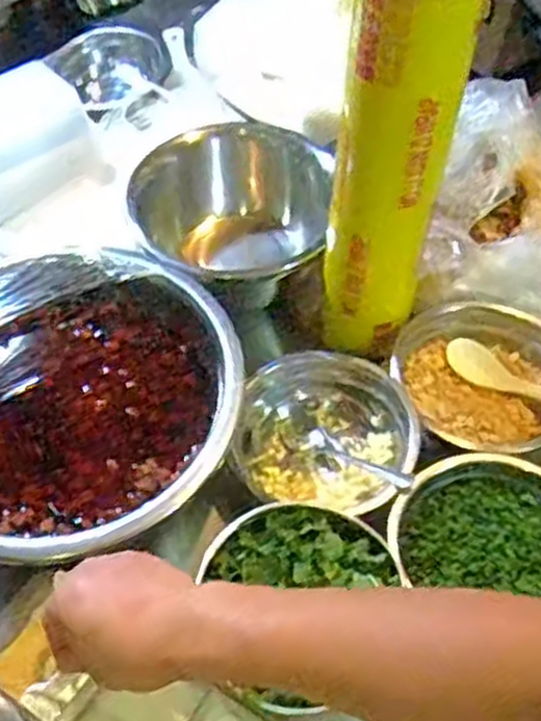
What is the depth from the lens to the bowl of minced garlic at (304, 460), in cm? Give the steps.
Opposite edges: (233, 437), (421, 437)
Actual span across the line of sight ≈ 16.3 cm
Span in the image = 421 - 233 = 188 px
Focal length ≈ 820 px
Depth = focal length × actual span / span in the image = 820 × 16.3 / 188 = 71.1 cm
